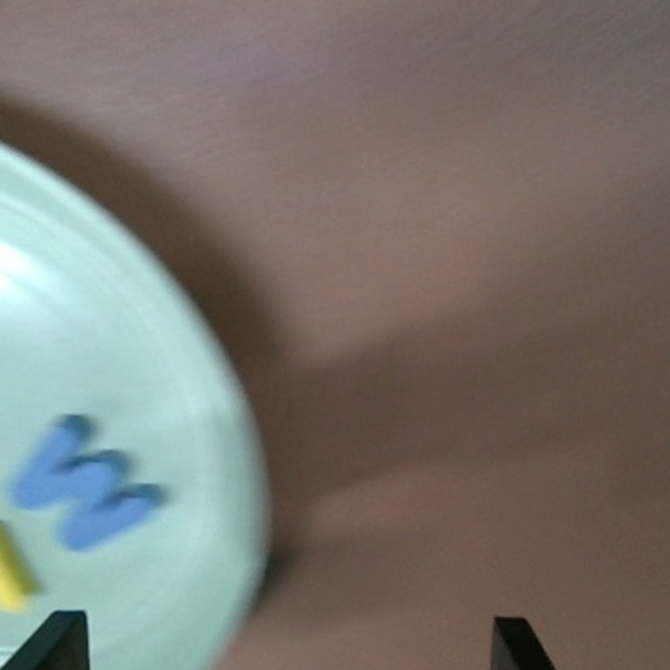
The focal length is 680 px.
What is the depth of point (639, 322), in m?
0.183
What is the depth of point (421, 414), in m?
0.196
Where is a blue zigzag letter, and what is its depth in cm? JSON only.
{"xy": [57, 473], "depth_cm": 19.5}
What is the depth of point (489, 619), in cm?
22.3
